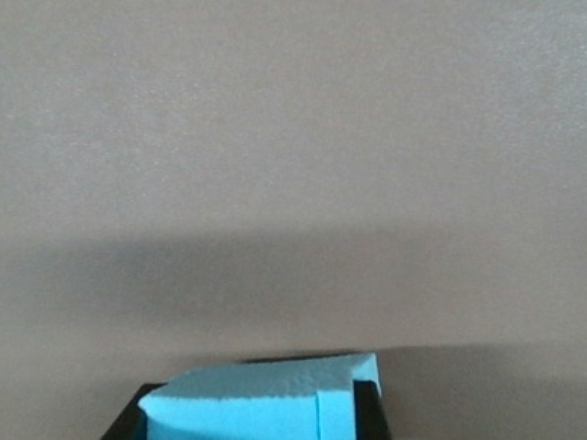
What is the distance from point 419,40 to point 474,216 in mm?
57

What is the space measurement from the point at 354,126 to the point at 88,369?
133 millimetres

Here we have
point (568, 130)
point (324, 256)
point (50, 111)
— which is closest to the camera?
point (568, 130)

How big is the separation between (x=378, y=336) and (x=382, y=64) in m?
0.087

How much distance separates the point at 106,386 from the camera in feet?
0.715

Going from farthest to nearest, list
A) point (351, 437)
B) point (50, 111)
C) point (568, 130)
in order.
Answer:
point (50, 111) → point (568, 130) → point (351, 437)

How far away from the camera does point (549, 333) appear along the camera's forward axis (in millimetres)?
179

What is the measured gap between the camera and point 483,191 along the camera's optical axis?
0.588 ft

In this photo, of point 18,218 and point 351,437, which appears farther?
point 18,218

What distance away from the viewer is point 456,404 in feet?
0.616

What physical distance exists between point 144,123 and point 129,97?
1.1 centimetres

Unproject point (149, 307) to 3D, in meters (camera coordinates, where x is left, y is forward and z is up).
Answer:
(0.052, 0.211, -0.031)

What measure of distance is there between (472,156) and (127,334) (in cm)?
13.5

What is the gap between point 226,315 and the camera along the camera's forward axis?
0.667ft

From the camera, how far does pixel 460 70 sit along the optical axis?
0.582 feet

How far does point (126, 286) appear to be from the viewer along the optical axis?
21.2 cm

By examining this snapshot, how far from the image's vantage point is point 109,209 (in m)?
0.211

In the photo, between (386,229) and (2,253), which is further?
(2,253)

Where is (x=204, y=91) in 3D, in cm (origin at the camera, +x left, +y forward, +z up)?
(3.0, 19.8, 4.4)

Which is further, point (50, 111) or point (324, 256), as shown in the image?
point (50, 111)

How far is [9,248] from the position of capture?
22.3 centimetres

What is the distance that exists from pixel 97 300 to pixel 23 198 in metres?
0.048

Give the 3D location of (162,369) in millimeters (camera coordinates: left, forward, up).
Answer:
(47, 211, -53)
